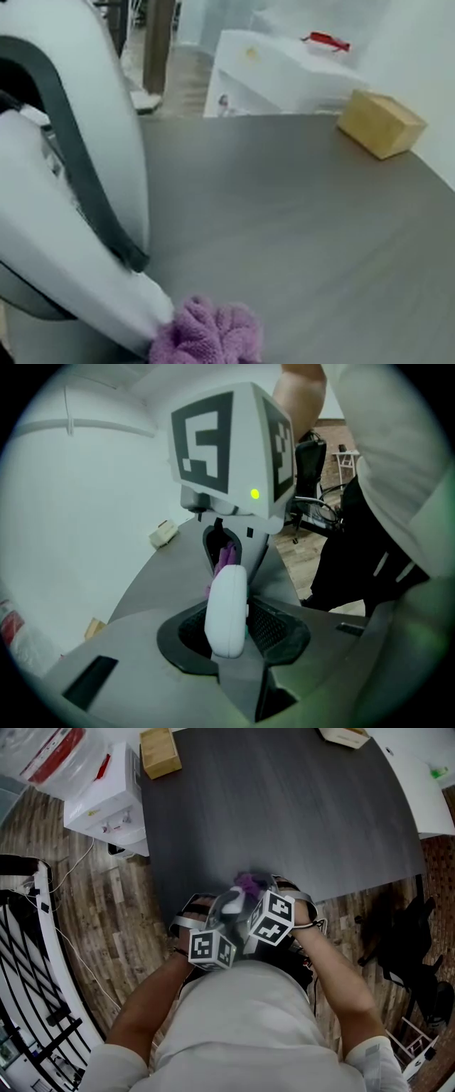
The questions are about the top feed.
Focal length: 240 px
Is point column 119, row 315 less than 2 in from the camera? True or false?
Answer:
false
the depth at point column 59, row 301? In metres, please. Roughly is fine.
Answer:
Approximately 0.07 m.
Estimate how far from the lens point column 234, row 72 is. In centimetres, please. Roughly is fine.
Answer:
60 cm, roughly.
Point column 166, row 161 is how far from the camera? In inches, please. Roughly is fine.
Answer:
I'd say 10 in.
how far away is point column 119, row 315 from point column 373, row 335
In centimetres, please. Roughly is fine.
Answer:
Best guess: 20 cm.
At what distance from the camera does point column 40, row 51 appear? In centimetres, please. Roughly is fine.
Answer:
I'd estimate 7 cm.
